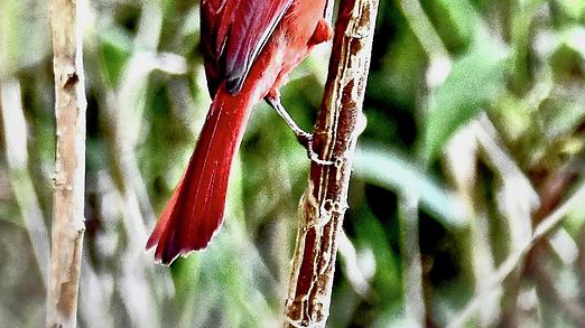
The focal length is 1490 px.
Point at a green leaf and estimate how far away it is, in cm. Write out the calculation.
Location: (465, 92)
Edge pixels: (425, 155), (500, 43)
Size in pixels = √((500 - 425)² + (155 - 43)²) = 135 px
True size ≈ 6.5 cm
Depth = focal length × true size / size in pixels = 1490 × 6.5 / 135 = 71.7 cm
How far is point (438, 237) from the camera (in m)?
0.724
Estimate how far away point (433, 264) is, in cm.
72.3
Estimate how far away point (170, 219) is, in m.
0.689
